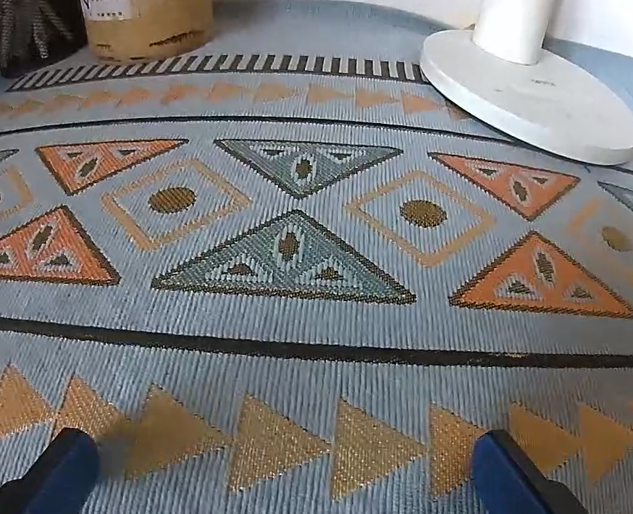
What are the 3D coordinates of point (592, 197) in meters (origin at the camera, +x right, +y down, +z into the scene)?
(0.141, -0.033, 0.195)

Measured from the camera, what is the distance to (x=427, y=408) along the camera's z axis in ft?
0.388

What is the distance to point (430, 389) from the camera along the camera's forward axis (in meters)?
0.122

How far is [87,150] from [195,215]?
0.270 ft

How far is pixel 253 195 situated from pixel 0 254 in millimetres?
108

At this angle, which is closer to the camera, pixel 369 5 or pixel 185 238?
pixel 185 238

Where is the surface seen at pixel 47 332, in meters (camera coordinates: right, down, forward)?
(-0.089, 0.023, 0.126)

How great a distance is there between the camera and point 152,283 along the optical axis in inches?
5.59

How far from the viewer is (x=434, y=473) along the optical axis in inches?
4.13

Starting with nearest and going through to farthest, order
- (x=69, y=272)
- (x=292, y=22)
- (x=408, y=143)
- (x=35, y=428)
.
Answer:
(x=35, y=428) < (x=69, y=272) < (x=408, y=143) < (x=292, y=22)

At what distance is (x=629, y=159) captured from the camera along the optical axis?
0.229 meters

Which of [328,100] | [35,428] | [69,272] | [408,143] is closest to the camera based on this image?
[35,428]

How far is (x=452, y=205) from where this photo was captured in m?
0.177

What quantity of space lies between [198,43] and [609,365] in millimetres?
302

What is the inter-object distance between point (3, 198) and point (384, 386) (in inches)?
7.32

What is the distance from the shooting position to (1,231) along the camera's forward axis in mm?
156

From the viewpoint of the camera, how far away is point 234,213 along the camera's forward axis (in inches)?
6.54

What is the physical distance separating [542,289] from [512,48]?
0.636 feet

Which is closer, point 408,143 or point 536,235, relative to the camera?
point 536,235

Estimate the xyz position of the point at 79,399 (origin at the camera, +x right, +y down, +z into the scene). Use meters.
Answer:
(-0.069, 0.041, 0.112)

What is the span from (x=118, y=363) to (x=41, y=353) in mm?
29

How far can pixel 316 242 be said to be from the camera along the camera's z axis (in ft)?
0.519

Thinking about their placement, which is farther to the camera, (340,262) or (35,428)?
(340,262)
